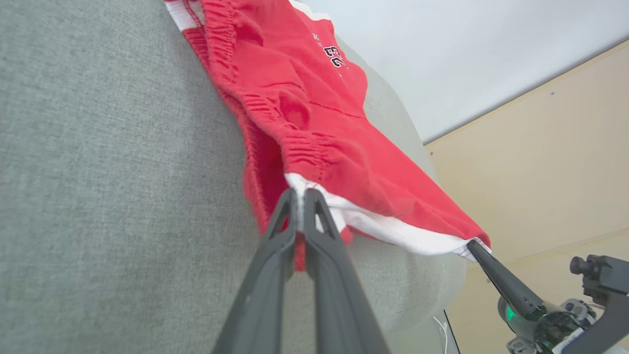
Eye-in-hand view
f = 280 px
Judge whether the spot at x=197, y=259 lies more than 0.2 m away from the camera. no
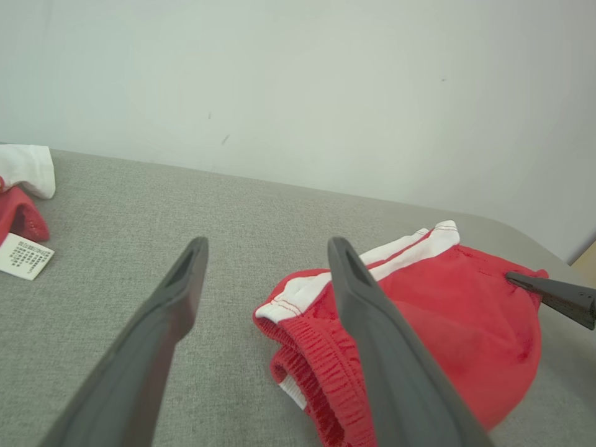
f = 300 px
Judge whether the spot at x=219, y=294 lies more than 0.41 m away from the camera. no
